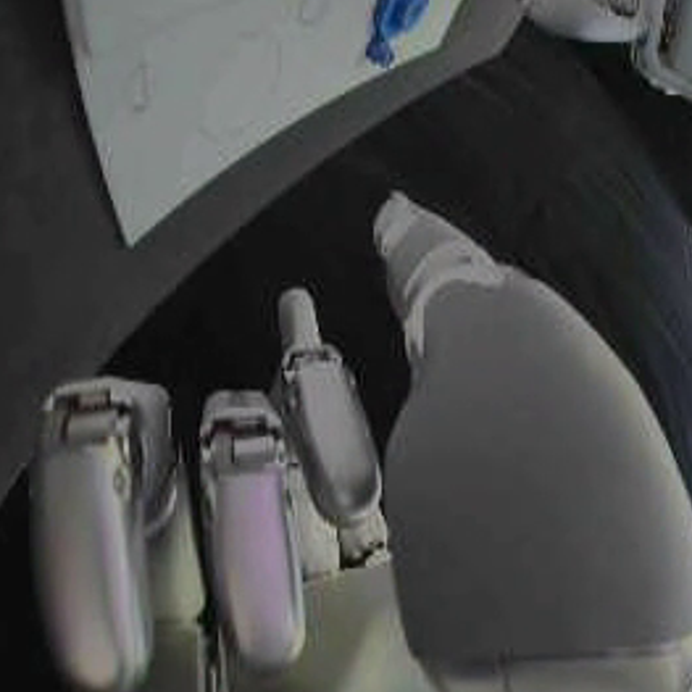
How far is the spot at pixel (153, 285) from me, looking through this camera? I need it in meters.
about 0.263 meters
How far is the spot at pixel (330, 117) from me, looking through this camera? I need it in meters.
about 0.321 meters
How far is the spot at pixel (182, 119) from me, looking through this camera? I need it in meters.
about 0.174 meters
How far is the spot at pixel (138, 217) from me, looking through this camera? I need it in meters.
about 0.194 meters
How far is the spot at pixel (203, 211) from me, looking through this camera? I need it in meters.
about 0.260 meters
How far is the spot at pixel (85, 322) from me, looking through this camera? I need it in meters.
about 0.210 meters
